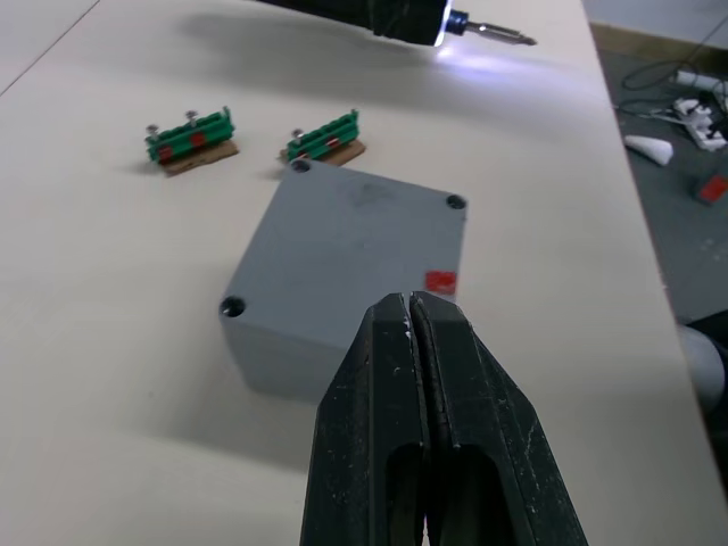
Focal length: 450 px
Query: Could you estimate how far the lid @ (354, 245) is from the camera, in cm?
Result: 16.0 cm
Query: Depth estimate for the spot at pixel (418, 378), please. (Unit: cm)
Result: 6.7 cm
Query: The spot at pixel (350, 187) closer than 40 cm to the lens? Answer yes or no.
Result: yes
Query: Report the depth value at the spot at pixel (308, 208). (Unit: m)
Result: 0.167 m
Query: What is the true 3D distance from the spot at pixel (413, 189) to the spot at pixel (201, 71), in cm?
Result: 20.5 cm
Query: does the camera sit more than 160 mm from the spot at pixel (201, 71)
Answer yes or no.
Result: yes
